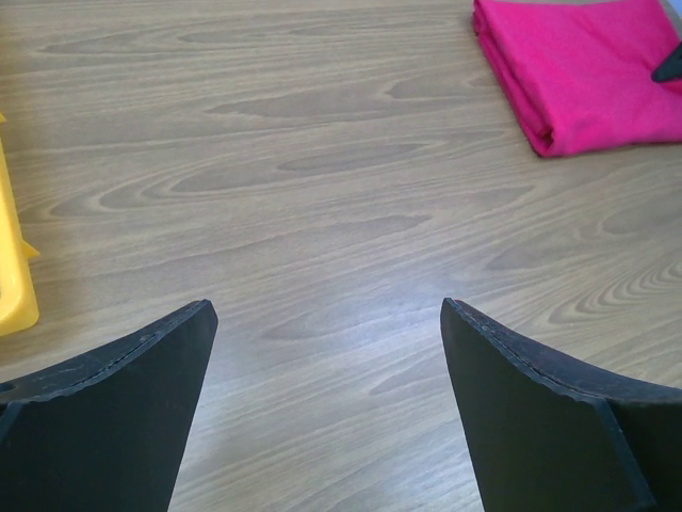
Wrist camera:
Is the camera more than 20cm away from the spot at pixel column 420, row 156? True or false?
true
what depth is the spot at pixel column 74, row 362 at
It's 8.9cm away.
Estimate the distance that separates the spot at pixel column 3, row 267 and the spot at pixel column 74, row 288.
6.5cm or so.
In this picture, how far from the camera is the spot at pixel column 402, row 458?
31.7cm, roughly.
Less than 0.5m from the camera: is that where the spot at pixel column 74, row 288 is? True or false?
true
